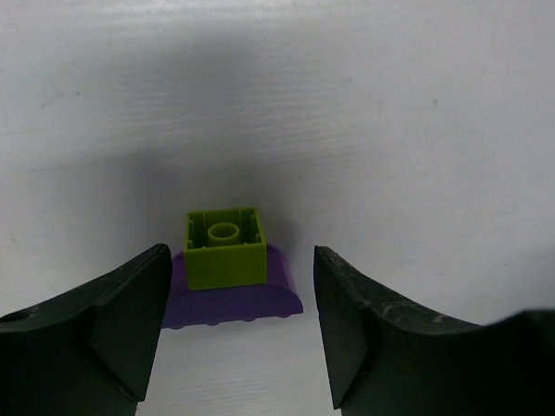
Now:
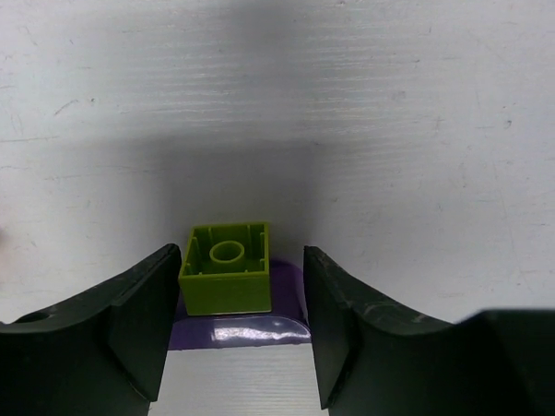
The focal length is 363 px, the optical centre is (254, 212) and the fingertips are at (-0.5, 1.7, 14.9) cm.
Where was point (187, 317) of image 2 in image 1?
[188, 292]
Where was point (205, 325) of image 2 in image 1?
[204, 299]
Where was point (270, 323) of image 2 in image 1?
[265, 293]
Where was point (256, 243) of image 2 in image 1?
[247, 225]
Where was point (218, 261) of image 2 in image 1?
[217, 238]
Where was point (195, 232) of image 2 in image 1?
[191, 217]
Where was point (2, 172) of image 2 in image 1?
out of view
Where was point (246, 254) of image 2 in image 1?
[240, 233]
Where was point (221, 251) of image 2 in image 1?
[218, 230]
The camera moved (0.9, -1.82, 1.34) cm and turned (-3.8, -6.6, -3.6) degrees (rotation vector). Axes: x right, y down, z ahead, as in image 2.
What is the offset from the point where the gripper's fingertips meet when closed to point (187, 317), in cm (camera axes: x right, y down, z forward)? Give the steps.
Match in image 1: (188, 292)
Lens distortion: small
Corrected for the turn = (188, 292) rotated by (3.8, 6.6, 3.6) degrees = (227, 263)
Disparity in y = 263 - 317 = -54 px
Pixels from centre = 263 - 212 = 51 px
Depth = (focal length * move down - pixels from centre * move ahead) / disparity = (363 * (-1.82) - 51 * 1.34) / (-54) = (-660.66 - 68.34) / (-54) = -729 / (-54) = 13.5 cm
Right of the camera = (x - centre x) * depth / focal length = (187 - 254) * 13.5 / 363 = -2.5 cm
Down from the camera = (y - centre y) * depth / focal length = (317 - 212) * 13.5 / 363 = 3.9 cm
Offset = (right, down, depth) - fingertips = (-2.5, 3.9, 13.5) - (-0.5, 1.7, 14.9) = (-2.0, 2.2, -1.4) cm
If I closed now, would that point be between the fingertips? maybe
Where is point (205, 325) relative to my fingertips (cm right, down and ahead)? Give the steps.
Match in image 1: (204, 299)
Lens distortion: small
Corrected for the turn = (204, 299) rotated by (3.8, 6.6, 3.6) degrees = (242, 271)
Disparity in y = 271 - 325 = -54 px
Pixels from centre = 271 - 212 = 59 px
Depth = (focal length * move down - pixels from centre * move ahead) / disparity = (363 * (-1.82) - 59 * 1.34) / (-54) = (-660.66 - 79.06) / (-54) = -739.72 / (-54) = 13.7 cm
Right of the camera = (x - centre x) * depth / focal length = (205 - 254) * 13.7 / 363 = -1.8 cm
Down from the camera = (y - centre y) * depth / focal length = (325 - 212) * 13.7 / 363 = 4.3 cm
Offset = (right, down, depth) - fingertips = (-1.8, 4.3, 13.7) - (-0.5, 1.7, 14.9) = (-1.3, 2.6, -1.2) cm
If I closed now, would that point be between the fingertips? maybe
